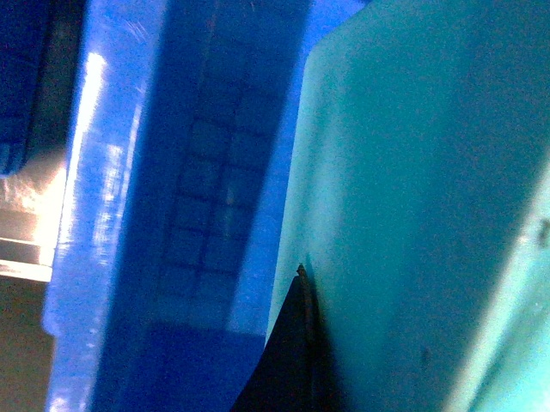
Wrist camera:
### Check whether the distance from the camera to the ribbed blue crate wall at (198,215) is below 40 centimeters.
Yep.

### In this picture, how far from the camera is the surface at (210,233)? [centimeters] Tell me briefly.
The distance between the lens and the surface at (210,233) is 26.3 centimeters.

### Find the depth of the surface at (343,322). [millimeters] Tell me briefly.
The camera is separated from the surface at (343,322) by 73 millimeters.

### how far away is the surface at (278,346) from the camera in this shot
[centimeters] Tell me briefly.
The estimated depth of the surface at (278,346) from the camera is 7.3 centimeters.

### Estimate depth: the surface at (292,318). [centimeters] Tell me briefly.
In this image, the depth of the surface at (292,318) is roughly 8.0 centimeters.

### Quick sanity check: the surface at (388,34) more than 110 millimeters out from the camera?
Nope.

